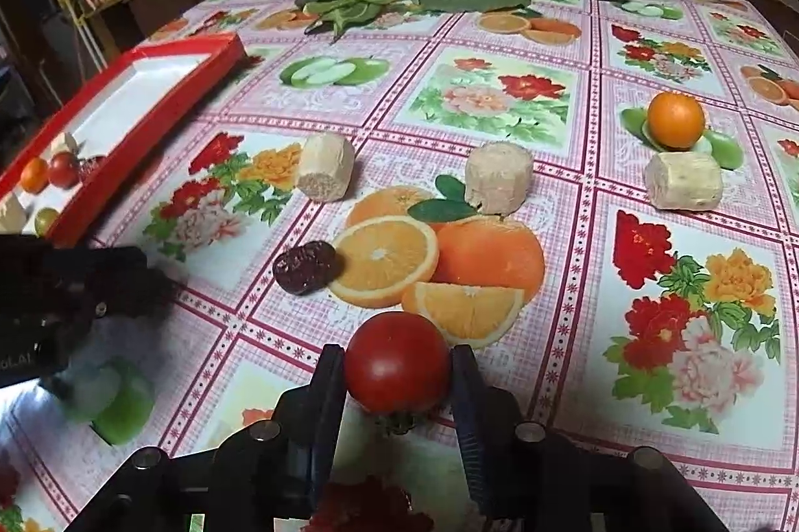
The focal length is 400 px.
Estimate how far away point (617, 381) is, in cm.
12.0
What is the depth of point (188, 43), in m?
0.306
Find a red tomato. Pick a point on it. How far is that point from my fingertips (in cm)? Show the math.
Where the fingertips would meet: at (395, 363), depth ≈ 12.9 cm
Red tomato: at (397, 368), depth ≈ 10.6 cm
Ahead = object depth - fingertip depth = 10.6 - 12.9 = -2.3 cm
Right of the fingertips ≈ 0.0 cm
Down from the fingertips ≈ -0.5 cm
Distance = √(ahead² + right² + down²) = √((-2.3)² + 0.0² + (-0.5)²) = 2.4 cm
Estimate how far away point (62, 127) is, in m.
0.298
